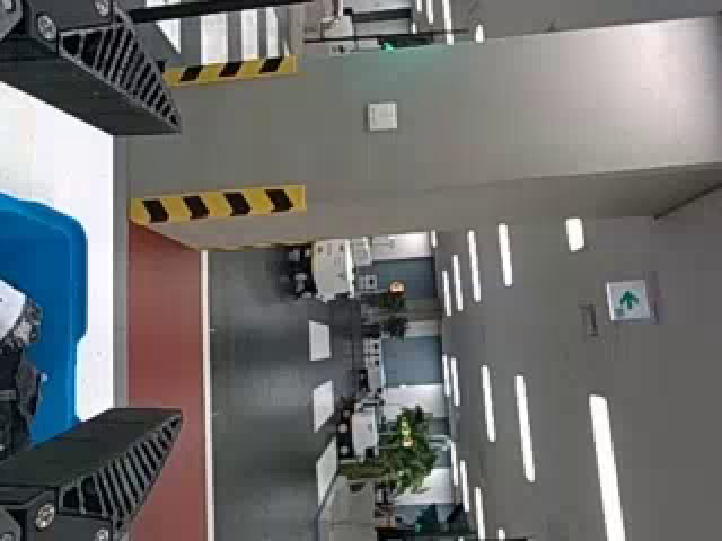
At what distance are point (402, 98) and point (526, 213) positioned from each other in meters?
0.945

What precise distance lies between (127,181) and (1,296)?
1962mm

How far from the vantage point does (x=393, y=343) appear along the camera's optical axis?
35.572 feet

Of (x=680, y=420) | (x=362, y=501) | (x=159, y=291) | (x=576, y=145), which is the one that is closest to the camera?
(x=576, y=145)

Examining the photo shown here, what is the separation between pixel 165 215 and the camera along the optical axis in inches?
86.48

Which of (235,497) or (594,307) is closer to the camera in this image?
(235,497)

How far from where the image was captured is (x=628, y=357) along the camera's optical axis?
327.4cm

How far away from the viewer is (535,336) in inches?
212.85

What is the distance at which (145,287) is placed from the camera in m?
2.373

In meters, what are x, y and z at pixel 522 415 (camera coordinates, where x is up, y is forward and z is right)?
(-1.816, 6.104, 2.006)

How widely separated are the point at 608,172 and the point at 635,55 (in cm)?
55.6

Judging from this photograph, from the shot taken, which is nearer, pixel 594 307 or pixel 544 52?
pixel 544 52

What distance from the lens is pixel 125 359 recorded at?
207.3 cm

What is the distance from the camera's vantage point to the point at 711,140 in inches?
79.79

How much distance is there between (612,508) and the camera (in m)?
3.648

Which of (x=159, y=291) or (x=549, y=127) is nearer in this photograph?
(x=549, y=127)

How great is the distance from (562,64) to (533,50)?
141 mm

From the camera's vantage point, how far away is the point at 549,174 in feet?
6.726

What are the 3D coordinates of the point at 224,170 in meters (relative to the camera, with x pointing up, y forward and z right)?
(0.444, 2.157, -0.604)

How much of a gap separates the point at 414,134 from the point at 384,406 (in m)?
9.256

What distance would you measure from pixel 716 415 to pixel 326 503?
5.245 metres

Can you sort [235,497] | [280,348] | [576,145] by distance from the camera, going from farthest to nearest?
1. [280,348]
2. [235,497]
3. [576,145]

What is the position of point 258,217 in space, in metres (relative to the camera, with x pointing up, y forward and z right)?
(0.243, 2.245, -0.472)
